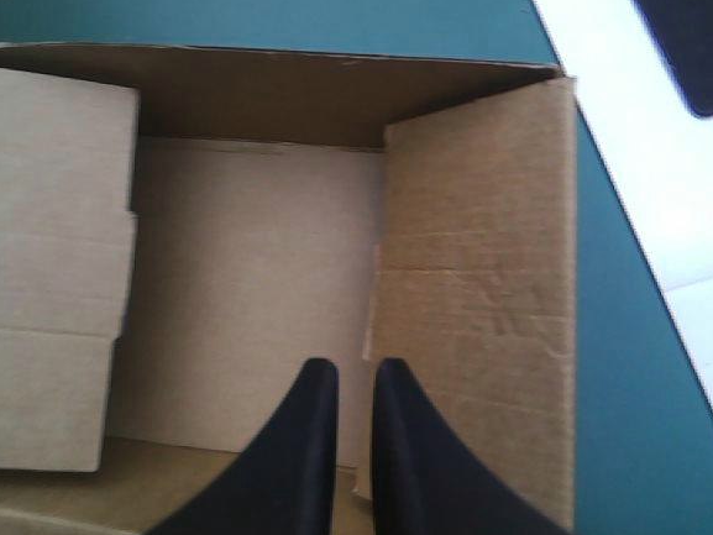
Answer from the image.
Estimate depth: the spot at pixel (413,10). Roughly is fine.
I'd estimate 363 millimetres.

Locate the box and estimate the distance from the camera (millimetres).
(252,284), 348 millimetres

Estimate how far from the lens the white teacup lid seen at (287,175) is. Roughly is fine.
No white teacup lid in view, so I can't say.

